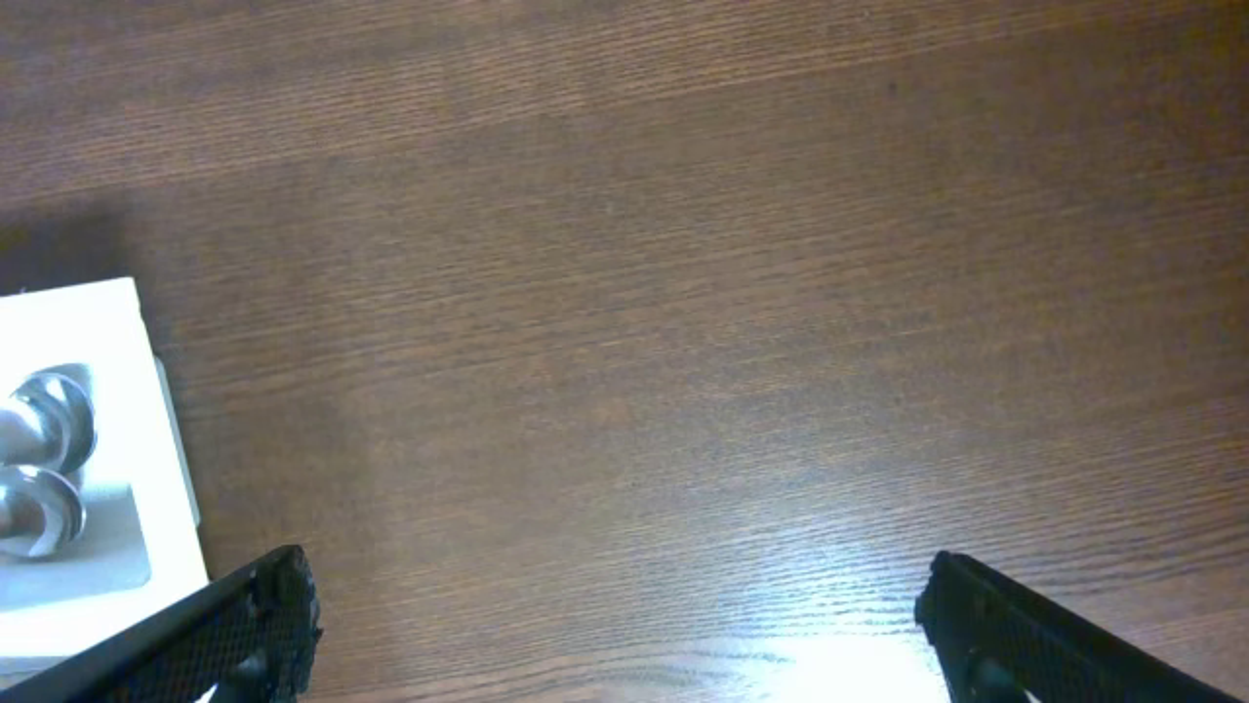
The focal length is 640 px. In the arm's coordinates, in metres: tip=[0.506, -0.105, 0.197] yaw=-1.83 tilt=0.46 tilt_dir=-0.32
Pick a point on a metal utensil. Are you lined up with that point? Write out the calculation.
Metal utensil: at (41, 504)
Where the gripper would land: (607, 436)
Gap right in the image ≈ -0.224 m
Gap up in the image ≈ -0.024 m
Image right, in the arm's axes = (cos(yaw), sin(yaw)) = (cos(-1.83), sin(-1.83)) = (-0.256, -0.967)
Image up, in the arm's axes = (-sin(yaw), cos(yaw)) = (0.967, -0.256)
Move = gap right * image right + gap up * image up = -0.224 * (-0.256, -0.967) + (-0.024) * (0.967, -0.256) = (0.034, 0.223) m
Goal = tip + move = (0.506, -0.105) + (0.034, 0.223) = (0.540, 0.118) m
Length of the move = sqrt(0.034^2 + 0.223^2) = 0.226 m
Lined up (within 0.02 m)? 0.226 >= 0.02, so no
